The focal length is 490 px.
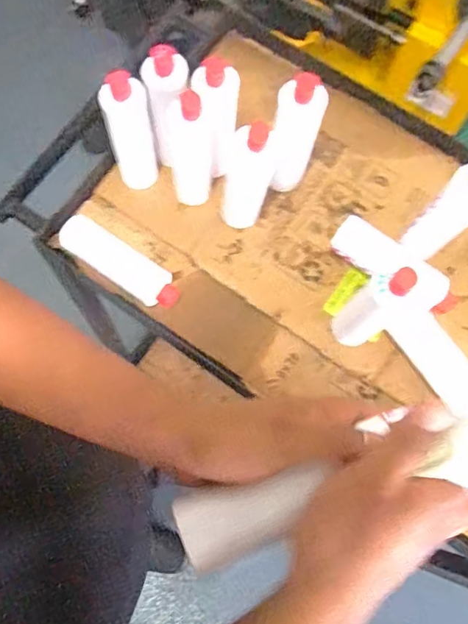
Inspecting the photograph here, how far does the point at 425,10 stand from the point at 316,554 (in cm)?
119.2

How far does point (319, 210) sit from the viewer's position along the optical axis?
71.8 cm

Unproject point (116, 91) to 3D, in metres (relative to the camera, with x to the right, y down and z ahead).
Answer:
(-0.135, -0.237, 0.573)

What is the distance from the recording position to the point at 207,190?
0.72 metres

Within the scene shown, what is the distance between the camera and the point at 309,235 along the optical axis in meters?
0.70

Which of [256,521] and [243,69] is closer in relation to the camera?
[256,521]

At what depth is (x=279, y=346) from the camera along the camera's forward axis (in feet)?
2.16

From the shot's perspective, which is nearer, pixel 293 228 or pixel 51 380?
pixel 51 380

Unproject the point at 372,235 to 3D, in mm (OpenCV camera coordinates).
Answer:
(170, -87, 664)

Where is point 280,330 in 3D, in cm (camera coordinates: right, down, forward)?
(5.6, 3.2, 66.1)

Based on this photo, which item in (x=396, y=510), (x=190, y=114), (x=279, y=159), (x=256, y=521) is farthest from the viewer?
(x=279, y=159)

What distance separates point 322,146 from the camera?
0.76m

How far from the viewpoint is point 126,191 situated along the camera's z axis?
27.86 inches

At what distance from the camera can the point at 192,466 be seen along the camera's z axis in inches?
11.55

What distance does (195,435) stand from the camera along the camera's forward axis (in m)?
0.29

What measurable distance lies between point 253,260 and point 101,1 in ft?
5.82

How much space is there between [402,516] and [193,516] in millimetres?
121

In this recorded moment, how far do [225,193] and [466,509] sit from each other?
19.86 inches

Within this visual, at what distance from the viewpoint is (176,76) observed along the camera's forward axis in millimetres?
600

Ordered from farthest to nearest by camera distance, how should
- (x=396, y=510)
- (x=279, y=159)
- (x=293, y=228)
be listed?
1. (x=293, y=228)
2. (x=279, y=159)
3. (x=396, y=510)

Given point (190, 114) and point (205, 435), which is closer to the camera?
point (205, 435)

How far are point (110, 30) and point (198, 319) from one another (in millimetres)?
1749

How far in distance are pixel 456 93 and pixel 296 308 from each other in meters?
0.77
